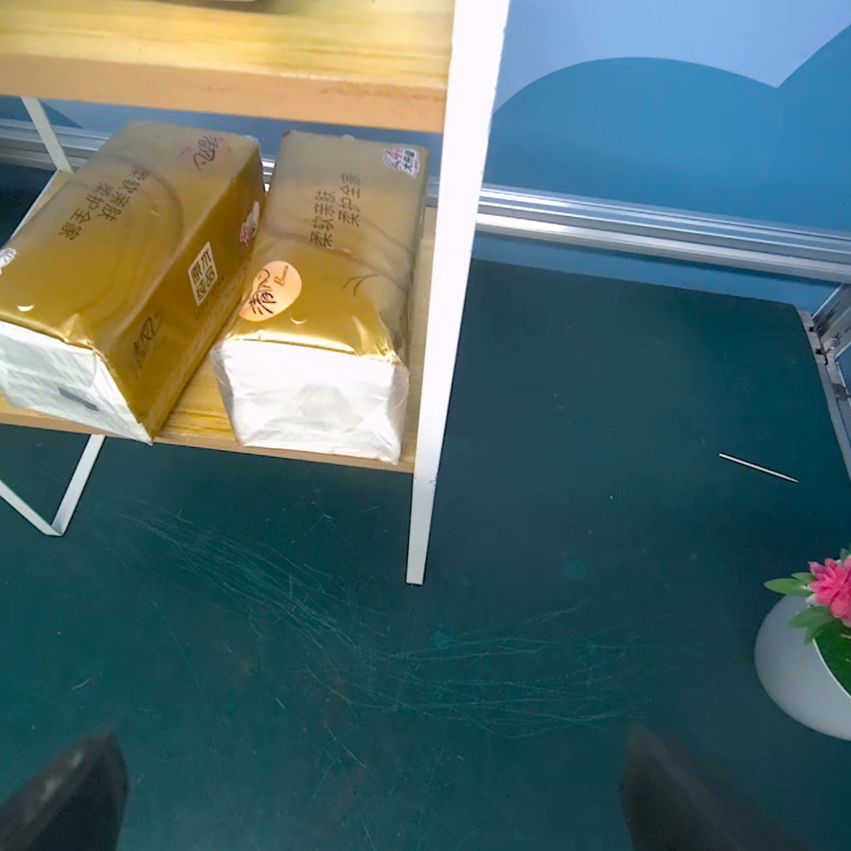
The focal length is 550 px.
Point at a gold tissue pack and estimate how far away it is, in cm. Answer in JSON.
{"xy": [90, 317], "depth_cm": 23.2}
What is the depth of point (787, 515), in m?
0.459
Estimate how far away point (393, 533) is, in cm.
44.6
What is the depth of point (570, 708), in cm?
38.1
